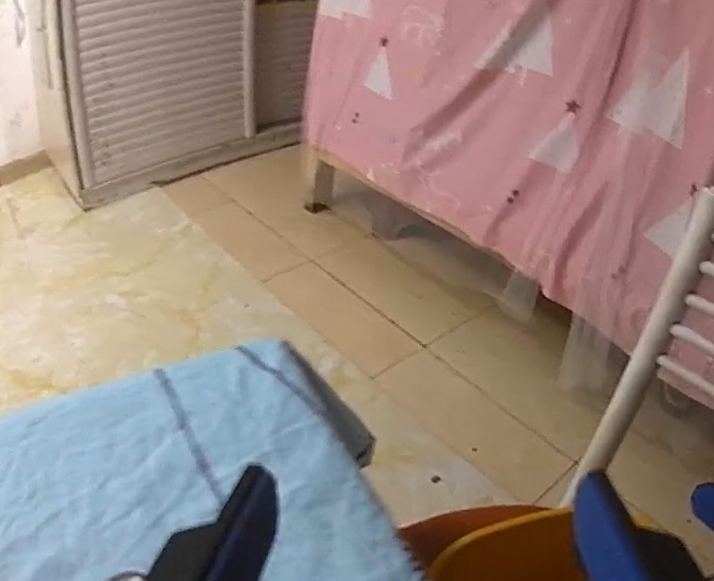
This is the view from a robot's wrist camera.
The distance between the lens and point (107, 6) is 165.6 centimeters.
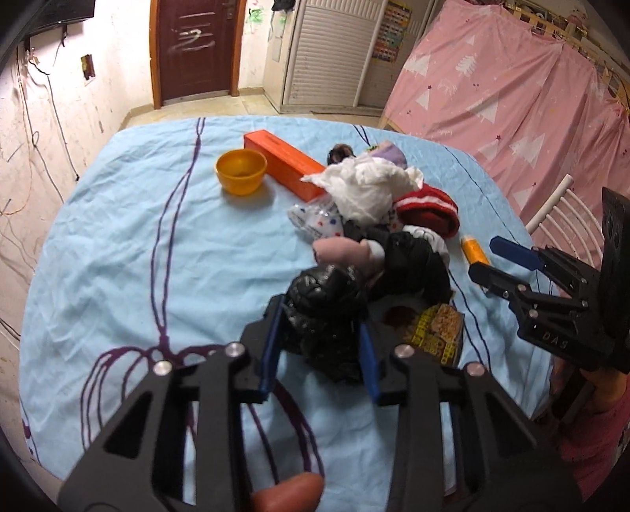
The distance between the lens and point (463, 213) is 23.9 centimeters.
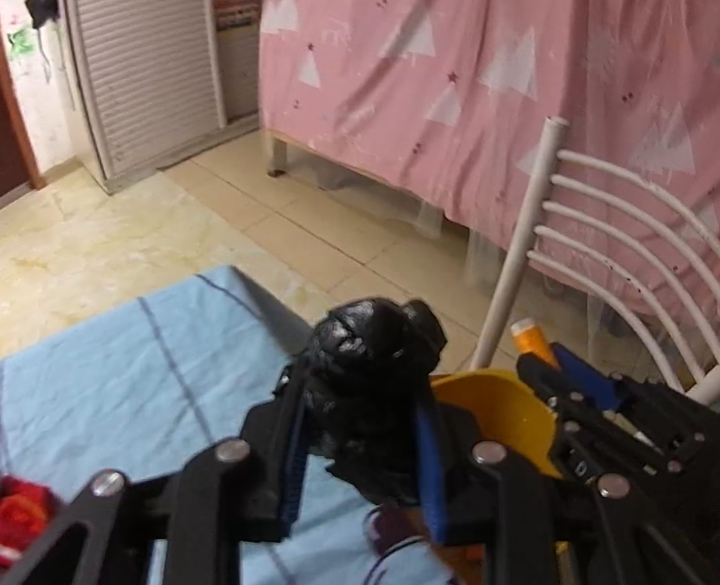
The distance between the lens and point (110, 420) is 24.5 centimeters.
